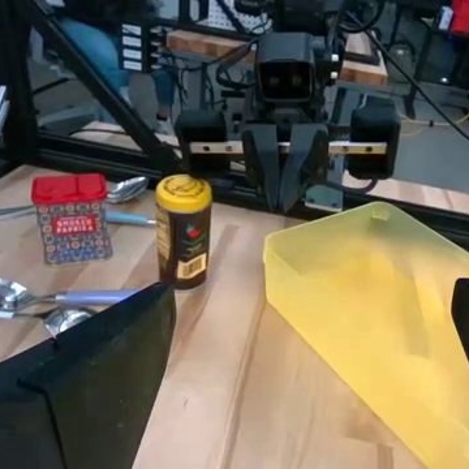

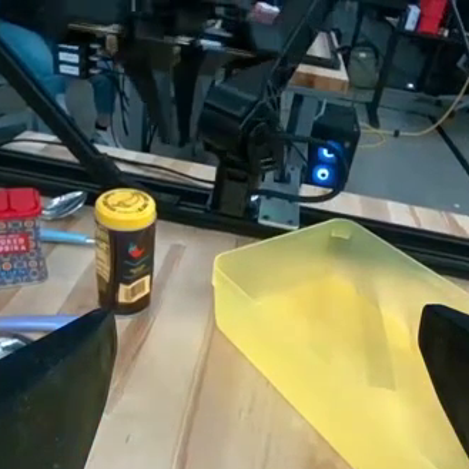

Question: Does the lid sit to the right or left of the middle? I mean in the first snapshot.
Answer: Left.

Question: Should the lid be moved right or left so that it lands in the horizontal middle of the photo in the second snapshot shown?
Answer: Right.

